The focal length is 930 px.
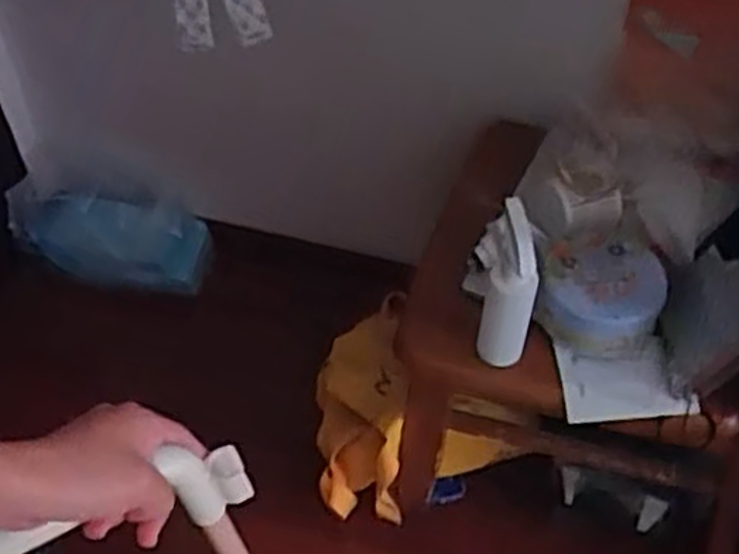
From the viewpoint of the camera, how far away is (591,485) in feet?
4.42

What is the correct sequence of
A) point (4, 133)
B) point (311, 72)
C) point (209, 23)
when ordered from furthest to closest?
point (4, 133)
point (311, 72)
point (209, 23)

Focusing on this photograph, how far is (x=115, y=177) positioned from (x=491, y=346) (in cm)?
86.0

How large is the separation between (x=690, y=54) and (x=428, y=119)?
13.90 inches

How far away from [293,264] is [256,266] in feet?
0.23

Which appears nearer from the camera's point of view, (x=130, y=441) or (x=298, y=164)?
(x=130, y=441)

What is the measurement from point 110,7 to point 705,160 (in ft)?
2.62

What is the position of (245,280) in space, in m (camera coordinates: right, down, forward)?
(-0.232, 0.007, 1.728)

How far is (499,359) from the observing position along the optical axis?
3.392ft

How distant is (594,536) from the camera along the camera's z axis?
53.04 inches

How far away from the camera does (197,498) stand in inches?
22.10

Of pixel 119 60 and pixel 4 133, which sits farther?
pixel 4 133

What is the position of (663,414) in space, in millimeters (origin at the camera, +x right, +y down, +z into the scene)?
(319, 150, 1008)

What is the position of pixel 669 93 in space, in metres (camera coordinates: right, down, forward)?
(0.388, -0.237, 1.204)

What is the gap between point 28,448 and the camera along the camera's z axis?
0.48m

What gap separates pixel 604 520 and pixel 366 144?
65.1 centimetres

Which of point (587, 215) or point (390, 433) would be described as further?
point (390, 433)

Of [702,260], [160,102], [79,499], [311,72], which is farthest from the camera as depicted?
[160,102]

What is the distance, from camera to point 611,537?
1.34 m

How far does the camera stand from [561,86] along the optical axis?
1.30m

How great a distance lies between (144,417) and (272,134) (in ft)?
3.02

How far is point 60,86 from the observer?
1.44m

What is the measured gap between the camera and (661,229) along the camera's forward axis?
44.36 inches
